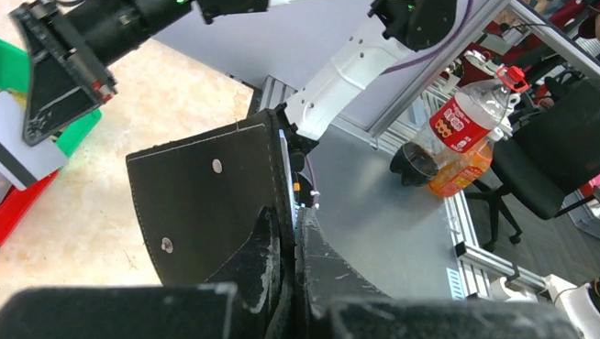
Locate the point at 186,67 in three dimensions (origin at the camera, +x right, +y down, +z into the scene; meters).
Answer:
(-0.234, -0.211, 0.808)

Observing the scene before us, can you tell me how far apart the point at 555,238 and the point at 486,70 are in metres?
2.43

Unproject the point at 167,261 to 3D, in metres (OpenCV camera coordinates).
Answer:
(-0.065, 0.045, 0.193)

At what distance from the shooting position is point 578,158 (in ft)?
8.12

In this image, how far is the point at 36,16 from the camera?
313 millimetres

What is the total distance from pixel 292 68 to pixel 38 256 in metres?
0.64

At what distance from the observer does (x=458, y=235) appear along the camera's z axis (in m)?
0.92

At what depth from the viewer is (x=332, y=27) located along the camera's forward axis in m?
0.83

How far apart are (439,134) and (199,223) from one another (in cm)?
74.6

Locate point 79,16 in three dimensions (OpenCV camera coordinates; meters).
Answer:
(-0.194, -0.135, 0.339)

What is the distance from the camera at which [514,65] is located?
1.18m

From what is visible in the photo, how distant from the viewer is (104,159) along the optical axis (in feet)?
1.90

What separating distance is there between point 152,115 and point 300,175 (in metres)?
0.29

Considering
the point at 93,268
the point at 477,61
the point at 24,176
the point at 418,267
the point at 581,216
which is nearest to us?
the point at 24,176

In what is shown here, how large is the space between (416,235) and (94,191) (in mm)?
623

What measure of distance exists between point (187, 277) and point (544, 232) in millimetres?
3487

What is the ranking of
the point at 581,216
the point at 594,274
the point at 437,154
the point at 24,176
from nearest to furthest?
the point at 24,176 < the point at 437,154 < the point at 594,274 < the point at 581,216

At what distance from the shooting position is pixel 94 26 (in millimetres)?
342

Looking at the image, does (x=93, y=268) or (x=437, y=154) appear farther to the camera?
(x=437, y=154)

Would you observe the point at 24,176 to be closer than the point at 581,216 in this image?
Yes

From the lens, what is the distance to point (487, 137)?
0.87 metres

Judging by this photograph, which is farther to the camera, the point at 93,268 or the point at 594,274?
the point at 594,274

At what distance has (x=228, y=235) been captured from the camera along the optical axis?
0.520 feet
